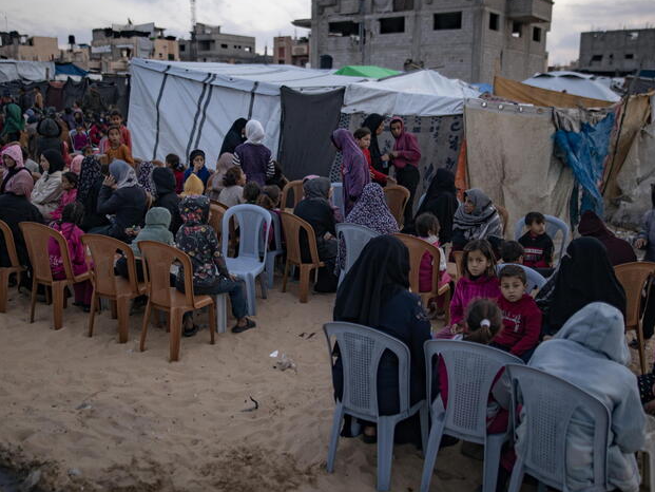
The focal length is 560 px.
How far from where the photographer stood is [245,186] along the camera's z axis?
6254mm

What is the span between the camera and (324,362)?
15.5 ft

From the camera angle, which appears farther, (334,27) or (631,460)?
(334,27)

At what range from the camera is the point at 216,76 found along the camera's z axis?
10827mm

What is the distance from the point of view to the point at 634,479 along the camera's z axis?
2.49m

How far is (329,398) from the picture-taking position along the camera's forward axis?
13.5 feet

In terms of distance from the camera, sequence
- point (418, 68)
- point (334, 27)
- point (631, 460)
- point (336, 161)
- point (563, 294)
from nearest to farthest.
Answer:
point (631, 460), point (563, 294), point (336, 161), point (418, 68), point (334, 27)

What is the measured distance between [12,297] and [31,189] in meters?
1.19

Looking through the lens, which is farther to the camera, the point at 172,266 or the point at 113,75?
the point at 113,75

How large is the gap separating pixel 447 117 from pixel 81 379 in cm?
654

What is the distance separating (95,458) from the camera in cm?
334

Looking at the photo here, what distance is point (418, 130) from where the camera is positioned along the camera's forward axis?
9017mm

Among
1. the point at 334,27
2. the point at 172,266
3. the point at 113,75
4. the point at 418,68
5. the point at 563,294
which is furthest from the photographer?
the point at 334,27

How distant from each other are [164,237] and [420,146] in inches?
207

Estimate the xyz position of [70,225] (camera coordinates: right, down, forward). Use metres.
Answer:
(-2.51, -0.20, 5.48)

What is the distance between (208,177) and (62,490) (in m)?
5.39

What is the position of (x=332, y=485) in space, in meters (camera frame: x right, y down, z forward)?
(0.03, 1.35, 3.19)

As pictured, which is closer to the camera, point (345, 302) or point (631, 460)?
point (631, 460)

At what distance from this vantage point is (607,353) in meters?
2.57

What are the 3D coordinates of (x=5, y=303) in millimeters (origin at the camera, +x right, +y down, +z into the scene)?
(-3248, 580, 5672)

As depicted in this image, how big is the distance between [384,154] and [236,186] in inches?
112

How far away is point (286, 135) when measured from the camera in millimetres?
10128

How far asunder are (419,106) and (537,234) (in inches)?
170
